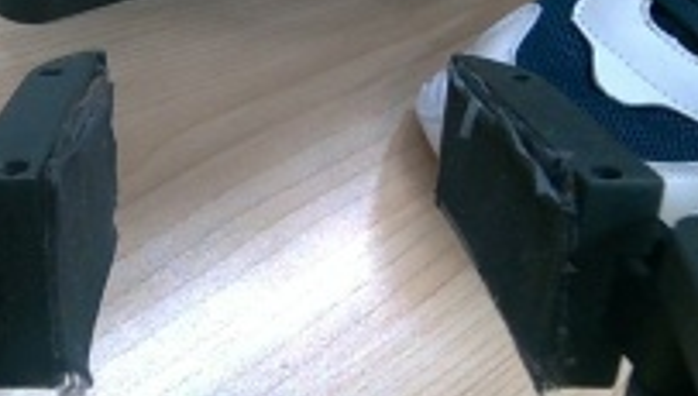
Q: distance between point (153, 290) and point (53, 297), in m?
Estimated: 0.100 metres.

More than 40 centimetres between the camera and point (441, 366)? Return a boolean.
false

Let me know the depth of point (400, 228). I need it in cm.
21.5 centimetres.

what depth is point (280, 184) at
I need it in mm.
About 209 millimetres from the camera.

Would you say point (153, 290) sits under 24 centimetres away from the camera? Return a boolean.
true

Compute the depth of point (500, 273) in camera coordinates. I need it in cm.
Roughly 10.2 centimetres from the viewpoint.

